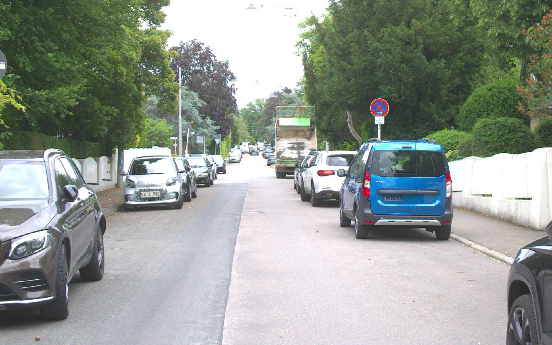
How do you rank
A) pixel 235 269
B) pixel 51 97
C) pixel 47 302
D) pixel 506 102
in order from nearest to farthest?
pixel 47 302, pixel 235 269, pixel 51 97, pixel 506 102

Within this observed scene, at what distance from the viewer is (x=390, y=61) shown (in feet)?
132

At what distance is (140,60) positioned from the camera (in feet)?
102

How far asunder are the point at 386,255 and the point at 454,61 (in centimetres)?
2930

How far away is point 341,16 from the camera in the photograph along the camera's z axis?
46153 mm

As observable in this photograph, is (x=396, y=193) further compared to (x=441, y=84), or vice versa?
(x=441, y=84)

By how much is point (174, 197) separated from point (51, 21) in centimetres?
656

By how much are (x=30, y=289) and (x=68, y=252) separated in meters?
0.61

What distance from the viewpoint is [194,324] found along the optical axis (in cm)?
898

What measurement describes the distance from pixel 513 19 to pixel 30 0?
1264cm

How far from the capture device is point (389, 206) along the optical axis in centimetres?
1723

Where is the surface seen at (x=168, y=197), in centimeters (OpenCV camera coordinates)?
(-299, 80, 2794)

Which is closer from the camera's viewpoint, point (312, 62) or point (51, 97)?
point (51, 97)

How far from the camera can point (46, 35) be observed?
23.3 metres

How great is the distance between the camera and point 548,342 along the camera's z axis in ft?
18.9

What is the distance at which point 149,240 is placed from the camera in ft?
58.7

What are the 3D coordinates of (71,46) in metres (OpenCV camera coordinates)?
(-5.02, -3.01, 24.37)

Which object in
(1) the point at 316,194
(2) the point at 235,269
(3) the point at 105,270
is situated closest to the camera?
(3) the point at 105,270

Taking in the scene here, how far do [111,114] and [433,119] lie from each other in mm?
14889

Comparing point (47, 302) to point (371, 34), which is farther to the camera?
point (371, 34)

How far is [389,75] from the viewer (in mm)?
41047

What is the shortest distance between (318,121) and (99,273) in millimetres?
48462

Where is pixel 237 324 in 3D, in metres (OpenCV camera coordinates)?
(-0.34, 1.42, 9.05)
